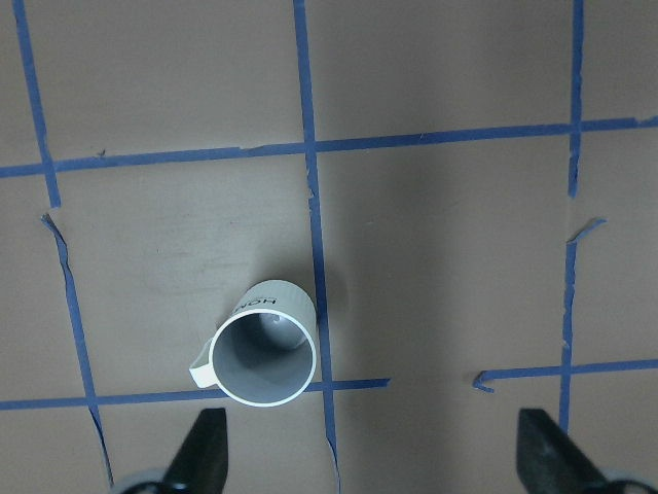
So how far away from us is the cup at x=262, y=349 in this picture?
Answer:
18.4 inches
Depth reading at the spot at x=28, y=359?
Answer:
18.7 inches
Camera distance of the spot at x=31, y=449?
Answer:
19.5 inches
